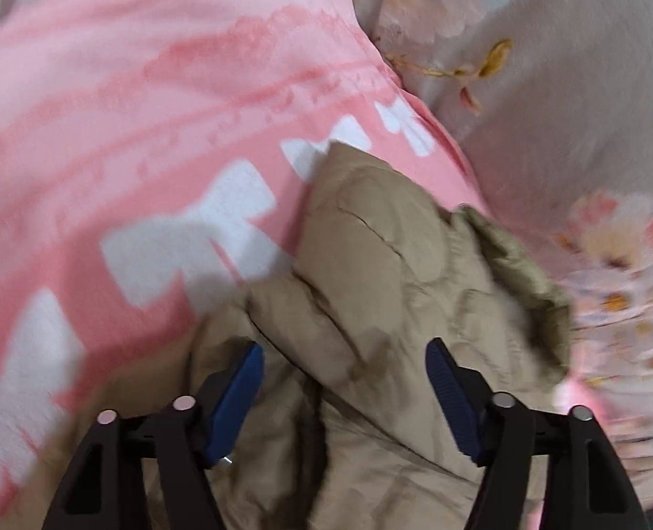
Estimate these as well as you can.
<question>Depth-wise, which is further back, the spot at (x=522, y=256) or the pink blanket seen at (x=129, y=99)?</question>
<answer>The spot at (x=522, y=256)</answer>
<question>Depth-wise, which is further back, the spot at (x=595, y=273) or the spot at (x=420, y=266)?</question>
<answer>The spot at (x=595, y=273)</answer>
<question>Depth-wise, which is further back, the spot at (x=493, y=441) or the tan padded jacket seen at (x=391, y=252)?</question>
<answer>The tan padded jacket seen at (x=391, y=252)</answer>
